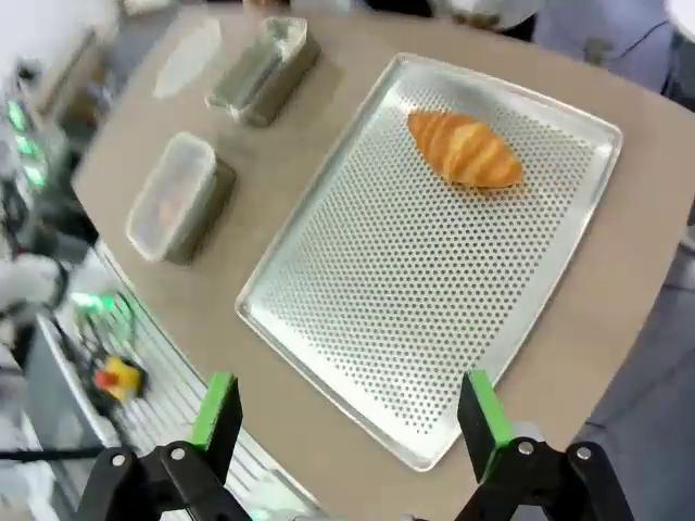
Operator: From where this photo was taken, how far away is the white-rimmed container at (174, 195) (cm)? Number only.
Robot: 56.8
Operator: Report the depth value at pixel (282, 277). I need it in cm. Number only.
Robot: 48.0
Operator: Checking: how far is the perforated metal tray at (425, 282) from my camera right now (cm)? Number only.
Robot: 40.0
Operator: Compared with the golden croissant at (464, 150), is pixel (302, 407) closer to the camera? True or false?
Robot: false
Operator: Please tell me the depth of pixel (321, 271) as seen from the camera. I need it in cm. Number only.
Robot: 45.7
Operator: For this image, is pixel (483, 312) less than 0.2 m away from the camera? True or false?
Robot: false
